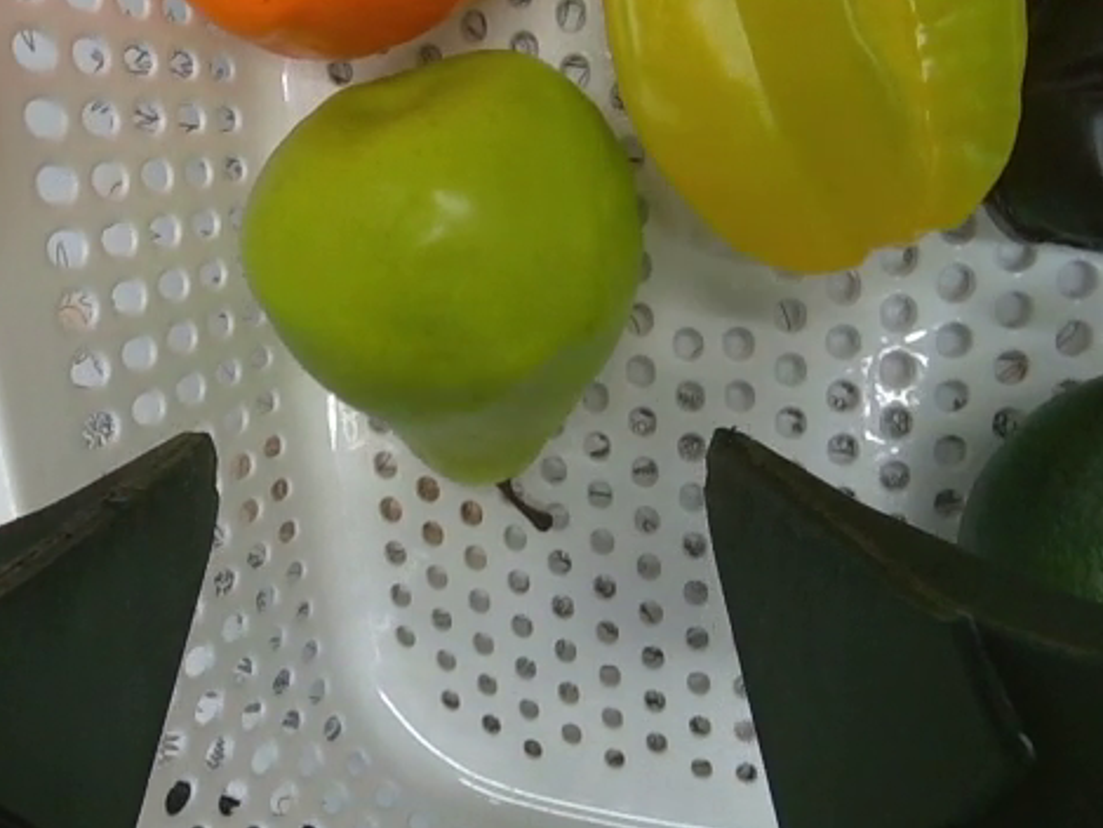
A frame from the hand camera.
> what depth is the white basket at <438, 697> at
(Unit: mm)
243 millimeters from the camera.
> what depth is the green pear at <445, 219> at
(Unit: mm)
142 millimeters from the camera.
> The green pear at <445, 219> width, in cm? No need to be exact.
It measures about 7 centimeters.
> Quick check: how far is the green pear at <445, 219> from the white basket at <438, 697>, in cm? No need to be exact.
approx 15 centimeters
